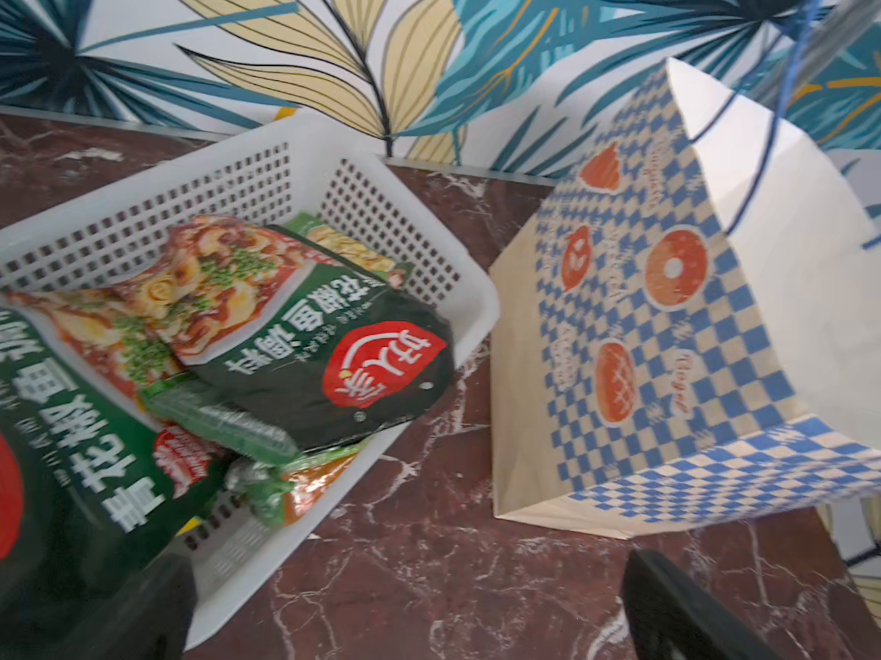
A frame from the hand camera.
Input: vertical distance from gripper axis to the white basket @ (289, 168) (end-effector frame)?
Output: 0.5 cm up
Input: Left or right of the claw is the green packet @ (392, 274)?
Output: left
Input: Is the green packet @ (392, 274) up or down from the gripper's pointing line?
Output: down
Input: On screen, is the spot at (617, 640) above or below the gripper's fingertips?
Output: below
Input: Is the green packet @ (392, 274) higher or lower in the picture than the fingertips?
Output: higher
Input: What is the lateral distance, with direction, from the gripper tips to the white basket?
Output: 11.7 cm left
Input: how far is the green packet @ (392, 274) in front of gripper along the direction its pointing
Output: about 33.7 cm
